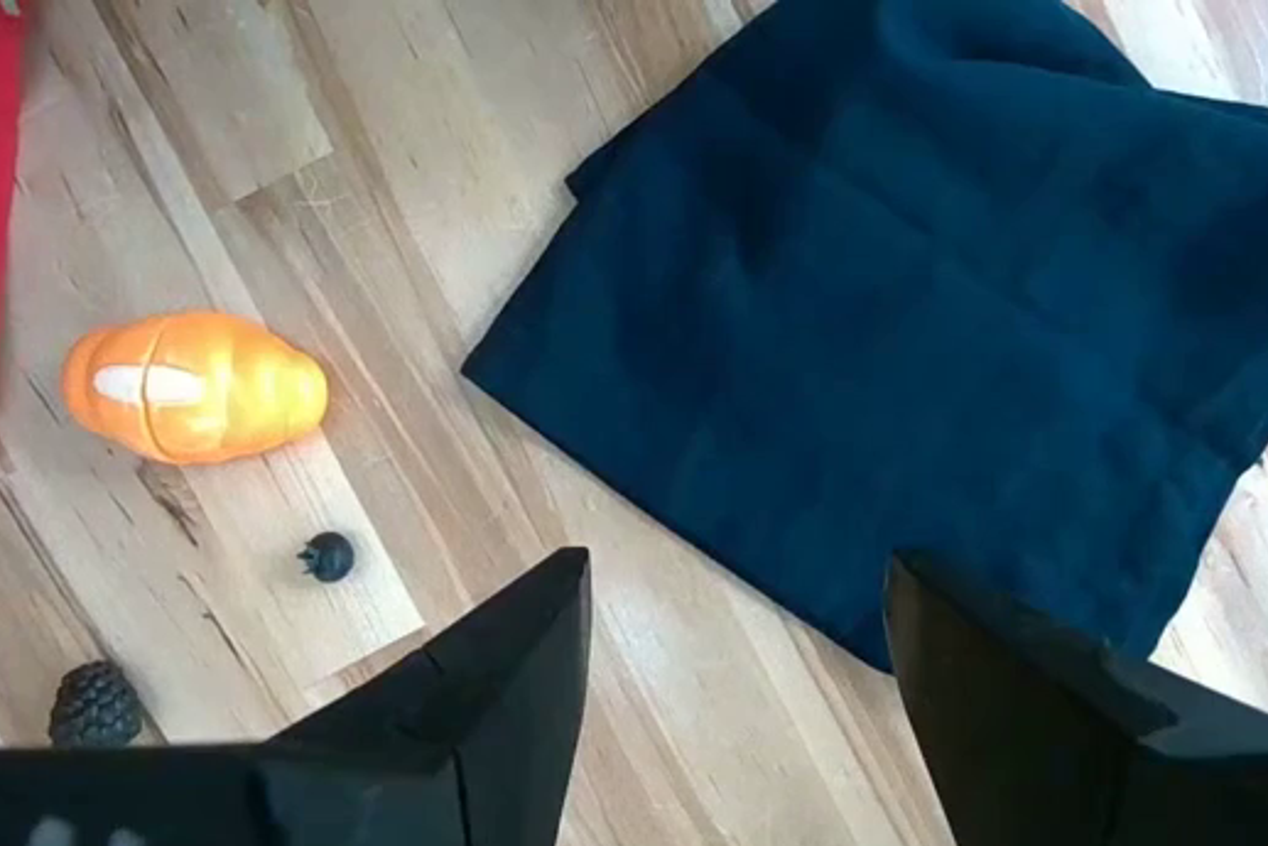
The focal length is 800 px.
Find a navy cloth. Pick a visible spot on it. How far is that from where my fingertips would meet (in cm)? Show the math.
Where the fingertips would meet: at (750, 580), depth ≈ 10.9 cm
Navy cloth: at (955, 285), depth ≈ 24.3 cm
Forward = object depth − fingertip depth = 24.3 − 10.9 = 13.4 cm
Right of the fingertips ≈ 7.5 cm
Down from the fingertips ≈ -6.7 cm
Straight-line distance = √(forward² + right² + down²) = √(13.4² + 7.5² + (-6.7)²) = 16.8 cm
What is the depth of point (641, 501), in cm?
25.0
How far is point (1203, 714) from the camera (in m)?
0.061
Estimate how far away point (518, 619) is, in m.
0.081
